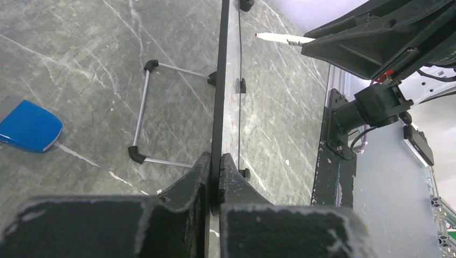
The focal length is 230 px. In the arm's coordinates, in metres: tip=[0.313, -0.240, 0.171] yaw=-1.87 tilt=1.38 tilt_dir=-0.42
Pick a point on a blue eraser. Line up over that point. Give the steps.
Blue eraser: at (30, 126)
Spot straight below the gripper: (150, 197)
Error right in the picture ≈ -0.130 m
Error up in the picture ≈ 0.051 m
Picture right, in the arm's axes = (cos(yaw), sin(yaw)) = (cos(-1.87), sin(-1.87)) = (-0.295, -0.956)
Picture up, in the arm's axes = (-sin(yaw), cos(yaw)) = (0.956, -0.295)
Move = error right * picture right + error up * picture up = -0.130 * (-0.295, -0.956) + 0.051 * (0.956, -0.295) = (0.087, 0.109) m
Goal = tip + move = (0.313, -0.240) + (0.087, 0.109) = (0.400, -0.131) m
Distance to move = sqrt(0.087^2 + 0.109^2) = 0.139 m
Lined up already (within 0.02 m)? 0.139 >= 0.02, so no
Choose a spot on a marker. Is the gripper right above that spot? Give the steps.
Marker: at (295, 40)
Spot straight below the gripper: (150, 197)
Error right in the picture ≈ 0.084 m
Error up in the picture ≈ 0.144 m
Picture right, in the arm's axes = (cos(yaw), sin(yaw)) = (cos(-1.87), sin(-1.87)) = (-0.295, -0.956)
Picture up, in the arm's axes = (-sin(yaw), cos(yaw)) = (0.956, -0.295)
Move = error right * picture right + error up * picture up = 0.084 * (-0.295, -0.956) + 0.144 * (0.956, -0.295) = (0.113, -0.123) m
Goal = tip + move = (0.313, -0.240) + (0.113, -0.123) = (0.426, -0.363) m
Distance to move = sqrt(0.113^2 + (-0.123)^2) = 0.167 m
Lined up (within 0.02 m)? 0.167 >= 0.02, so no
